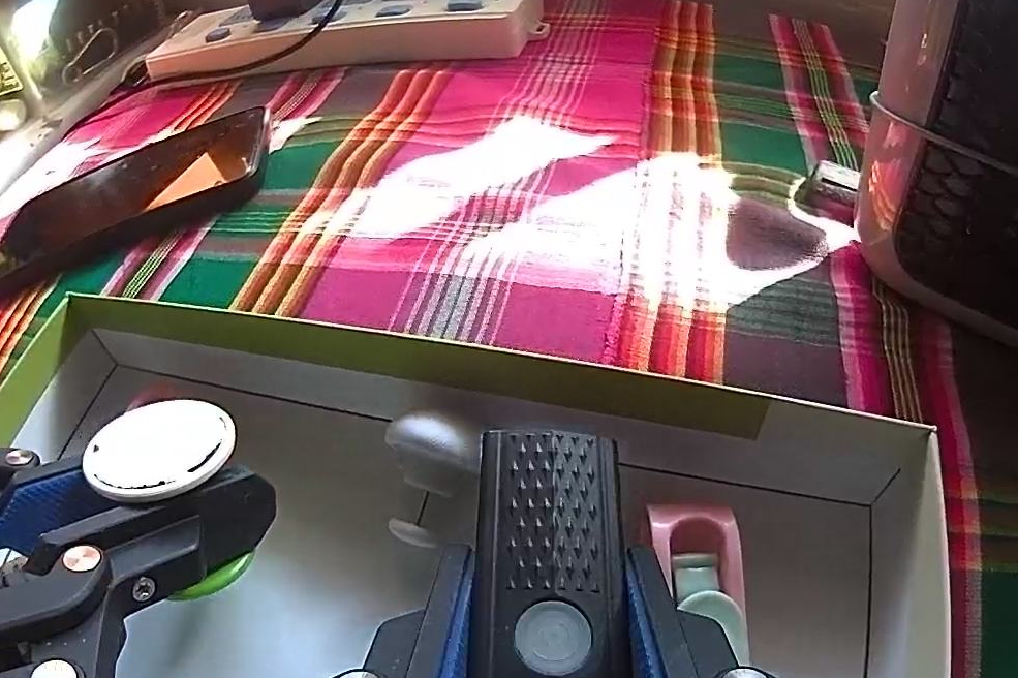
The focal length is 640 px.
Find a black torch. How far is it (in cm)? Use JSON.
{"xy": [550, 591], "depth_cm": 10.4}
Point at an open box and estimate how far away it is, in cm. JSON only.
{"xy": [909, 478], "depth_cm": 11.9}
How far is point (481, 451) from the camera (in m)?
0.124
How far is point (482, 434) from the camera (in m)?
0.136
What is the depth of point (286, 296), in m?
0.194
